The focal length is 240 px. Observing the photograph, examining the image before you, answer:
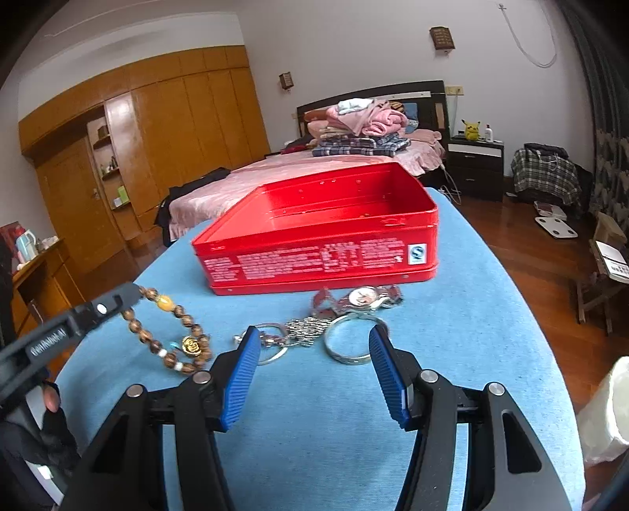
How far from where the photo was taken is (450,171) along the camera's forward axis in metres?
1.635

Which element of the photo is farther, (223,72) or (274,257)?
(223,72)

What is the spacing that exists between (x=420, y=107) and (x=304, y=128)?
1.625 metres

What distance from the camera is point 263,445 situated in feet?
0.377

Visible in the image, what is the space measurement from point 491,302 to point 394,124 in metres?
1.400

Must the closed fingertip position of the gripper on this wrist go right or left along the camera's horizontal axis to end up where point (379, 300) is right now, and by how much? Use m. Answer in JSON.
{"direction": "right", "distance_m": 0.050}

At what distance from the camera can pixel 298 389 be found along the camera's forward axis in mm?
147

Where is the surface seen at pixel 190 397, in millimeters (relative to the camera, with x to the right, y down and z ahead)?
(-39, 41, 61)

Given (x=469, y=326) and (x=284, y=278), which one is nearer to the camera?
(x=469, y=326)

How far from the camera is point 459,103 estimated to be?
151.2 cm

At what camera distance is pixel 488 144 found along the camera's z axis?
1.287m

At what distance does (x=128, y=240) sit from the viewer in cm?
256.5

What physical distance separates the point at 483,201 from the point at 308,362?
2.013 m

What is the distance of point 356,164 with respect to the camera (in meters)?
1.108

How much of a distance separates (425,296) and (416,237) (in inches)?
2.04

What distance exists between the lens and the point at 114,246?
2.558m

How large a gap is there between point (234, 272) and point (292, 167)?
1.225m

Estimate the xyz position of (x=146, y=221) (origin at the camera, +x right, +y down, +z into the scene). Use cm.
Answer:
(-218.1, -60.4, 253.1)

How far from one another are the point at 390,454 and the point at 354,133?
145.8cm

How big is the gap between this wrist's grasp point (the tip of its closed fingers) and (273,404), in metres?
0.061

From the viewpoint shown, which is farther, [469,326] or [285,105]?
[285,105]

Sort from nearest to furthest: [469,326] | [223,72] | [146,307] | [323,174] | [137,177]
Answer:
[469,326], [146,307], [323,174], [137,177], [223,72]

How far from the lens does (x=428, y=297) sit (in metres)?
0.190

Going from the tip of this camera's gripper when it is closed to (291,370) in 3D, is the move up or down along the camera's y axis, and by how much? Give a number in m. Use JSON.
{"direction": "down", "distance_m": 0.037}

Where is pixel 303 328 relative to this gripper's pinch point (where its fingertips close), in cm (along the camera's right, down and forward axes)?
(-1.0, 1.0, 5.4)

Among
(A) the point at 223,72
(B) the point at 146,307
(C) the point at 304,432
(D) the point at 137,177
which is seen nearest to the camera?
(C) the point at 304,432

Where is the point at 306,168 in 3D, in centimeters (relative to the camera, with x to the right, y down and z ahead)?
(-4.6, -52.7, 119.7)
